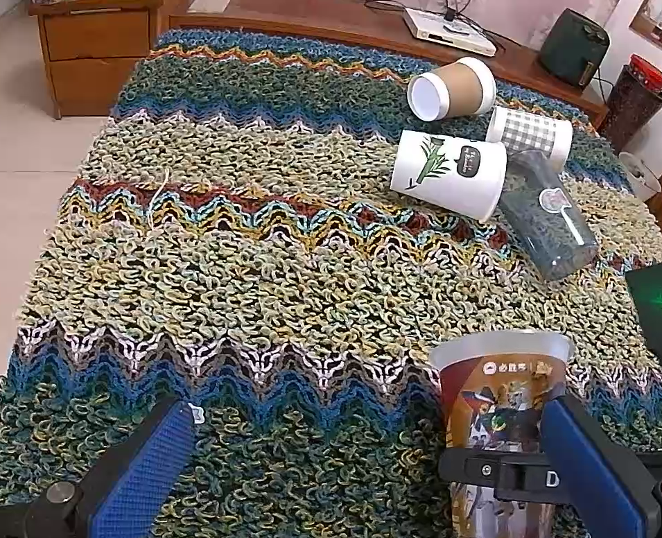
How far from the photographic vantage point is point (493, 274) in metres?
0.33

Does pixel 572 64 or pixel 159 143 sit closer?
pixel 159 143

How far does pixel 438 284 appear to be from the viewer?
31.3 centimetres

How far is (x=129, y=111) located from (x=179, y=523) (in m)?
0.36

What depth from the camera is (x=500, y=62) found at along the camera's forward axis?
1.37m

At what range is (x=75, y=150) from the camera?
3.953ft

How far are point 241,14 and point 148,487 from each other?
1461 mm

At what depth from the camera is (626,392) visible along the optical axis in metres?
0.29

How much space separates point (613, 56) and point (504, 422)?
81.19 inches

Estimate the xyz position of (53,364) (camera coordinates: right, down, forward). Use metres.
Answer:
(-0.178, 0.059, 0.225)

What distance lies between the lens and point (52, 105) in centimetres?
132.1

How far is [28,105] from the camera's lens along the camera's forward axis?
51.25 inches

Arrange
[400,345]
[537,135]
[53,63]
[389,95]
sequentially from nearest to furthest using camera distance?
[400,345]
[537,135]
[389,95]
[53,63]

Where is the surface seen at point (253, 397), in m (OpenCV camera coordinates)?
(-0.047, 0.076, 0.242)

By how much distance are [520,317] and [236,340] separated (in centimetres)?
21.4

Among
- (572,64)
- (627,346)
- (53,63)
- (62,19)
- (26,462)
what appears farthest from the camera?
(572,64)

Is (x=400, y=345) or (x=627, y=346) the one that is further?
(x=627, y=346)

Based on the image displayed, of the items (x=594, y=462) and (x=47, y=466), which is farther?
(x=47, y=466)

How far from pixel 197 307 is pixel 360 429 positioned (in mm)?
128

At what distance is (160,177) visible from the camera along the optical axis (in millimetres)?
327

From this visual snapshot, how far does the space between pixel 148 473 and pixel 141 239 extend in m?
0.24

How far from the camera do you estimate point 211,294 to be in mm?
274

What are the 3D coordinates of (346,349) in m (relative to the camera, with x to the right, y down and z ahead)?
(0.010, 0.052, 0.270)
